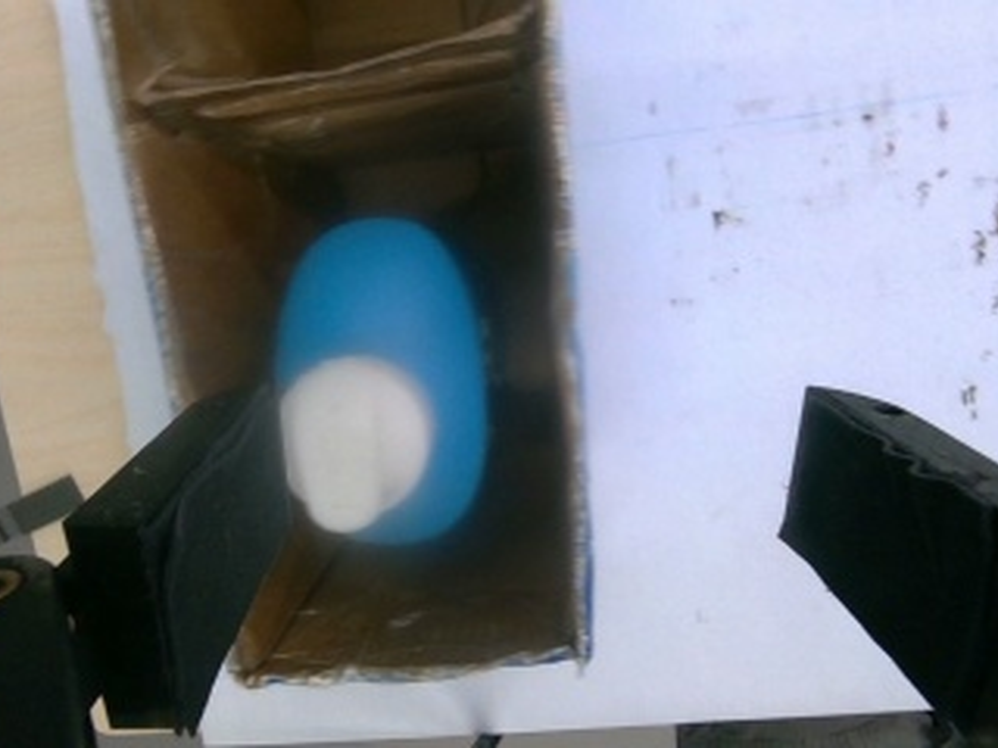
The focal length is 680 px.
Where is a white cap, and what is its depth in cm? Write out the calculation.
Location: (353, 412)
Endpoints: (308, 371), (399, 501)
Size in pixels = √((399 − 308)² + (501 − 371)²) = 159 px
Actual size ≈ 3.4 cm
Depth = focal length × actual size / size in pixels = 680 × 3.4 / 159 = 14.5 cm
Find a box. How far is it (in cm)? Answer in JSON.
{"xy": [322, 113], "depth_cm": 21.1}
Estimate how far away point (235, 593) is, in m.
0.084
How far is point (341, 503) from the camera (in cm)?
14.2
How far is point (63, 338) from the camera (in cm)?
36.1
